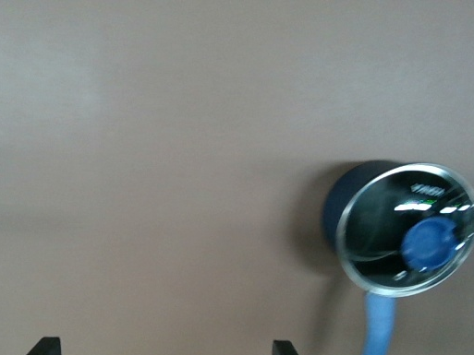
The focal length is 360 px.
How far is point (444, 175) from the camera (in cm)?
42.0
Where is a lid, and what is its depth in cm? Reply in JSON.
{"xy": [421, 228], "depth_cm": 39.9}
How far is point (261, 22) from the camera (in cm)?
45.6
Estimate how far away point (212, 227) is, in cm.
53.3
